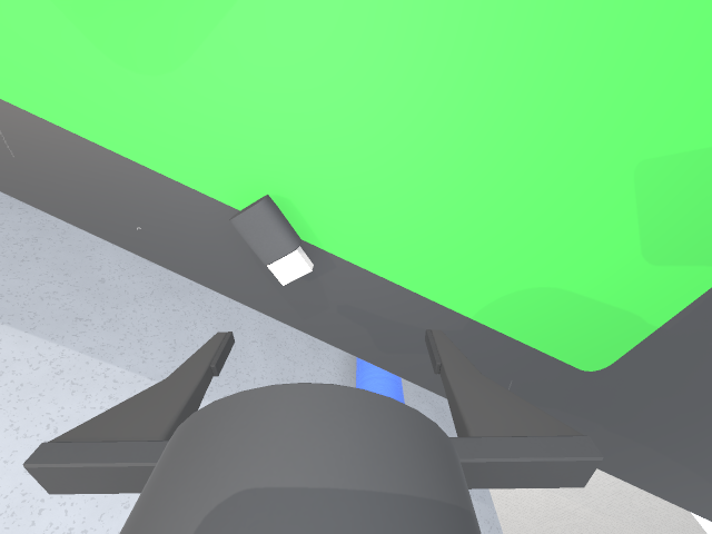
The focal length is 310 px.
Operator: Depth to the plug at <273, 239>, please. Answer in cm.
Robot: About 13.1 cm.
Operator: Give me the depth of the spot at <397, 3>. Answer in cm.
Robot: That's 10.2 cm.
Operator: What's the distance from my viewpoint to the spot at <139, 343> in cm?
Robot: The camera is 44.5 cm from the spot at <139, 343>.
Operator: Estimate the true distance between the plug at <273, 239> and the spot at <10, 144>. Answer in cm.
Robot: 11.2 cm or so.
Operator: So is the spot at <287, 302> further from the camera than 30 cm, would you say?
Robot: no
